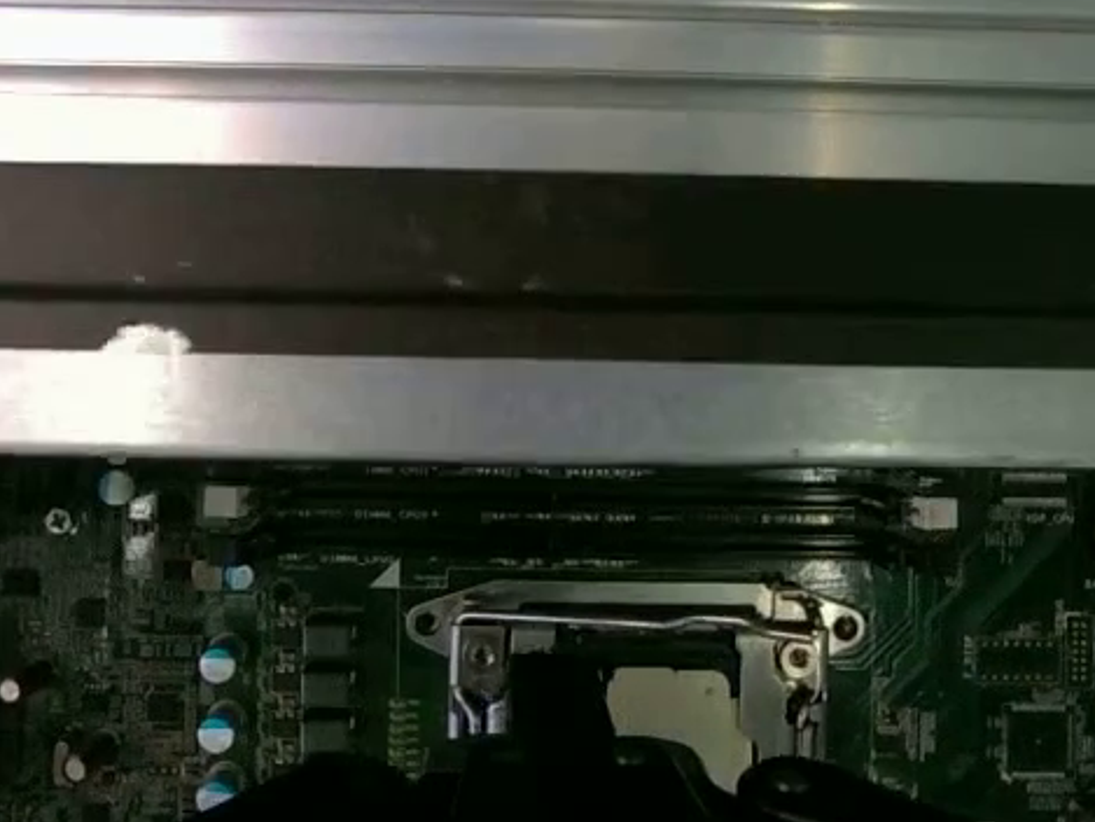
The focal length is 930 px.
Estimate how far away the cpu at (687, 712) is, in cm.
20.8
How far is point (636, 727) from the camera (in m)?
0.199
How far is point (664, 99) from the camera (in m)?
0.231
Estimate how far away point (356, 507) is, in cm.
20.7
